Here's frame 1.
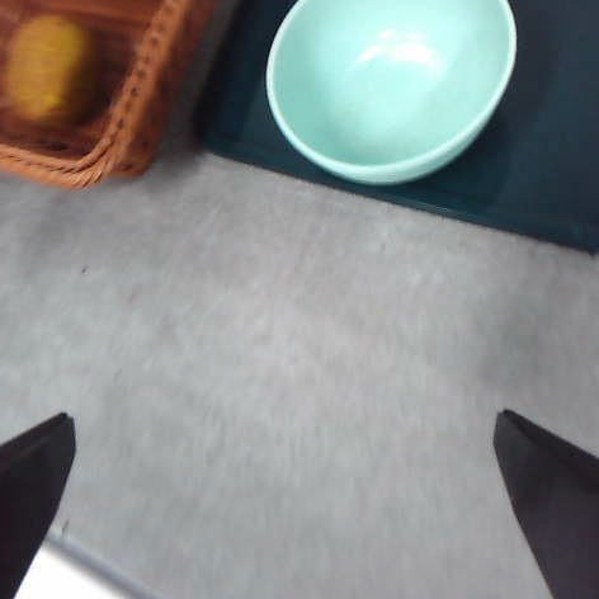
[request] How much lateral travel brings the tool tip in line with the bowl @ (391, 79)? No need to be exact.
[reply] right by 6 cm
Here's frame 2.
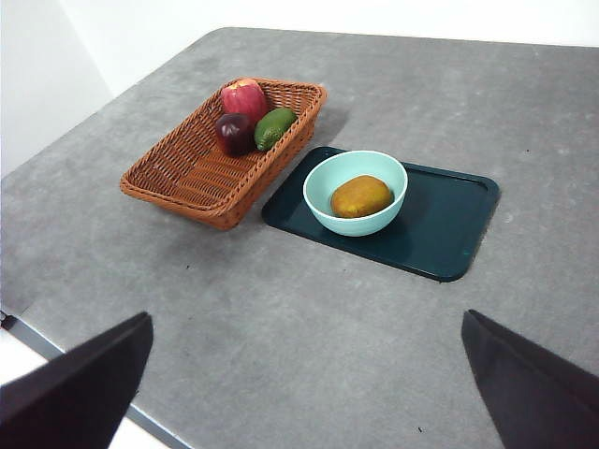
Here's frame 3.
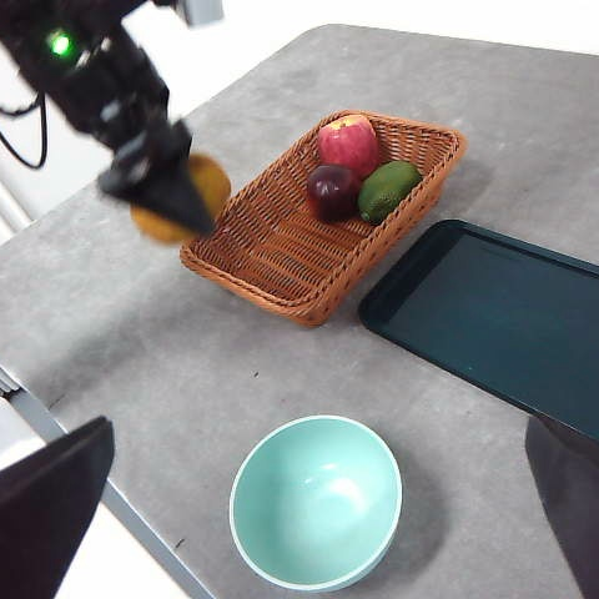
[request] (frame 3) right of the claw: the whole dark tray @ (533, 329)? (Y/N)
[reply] Y
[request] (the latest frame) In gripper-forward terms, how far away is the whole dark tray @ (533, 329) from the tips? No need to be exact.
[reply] approx. 34 cm
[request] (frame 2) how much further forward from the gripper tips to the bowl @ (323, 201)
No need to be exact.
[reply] approx. 38 cm
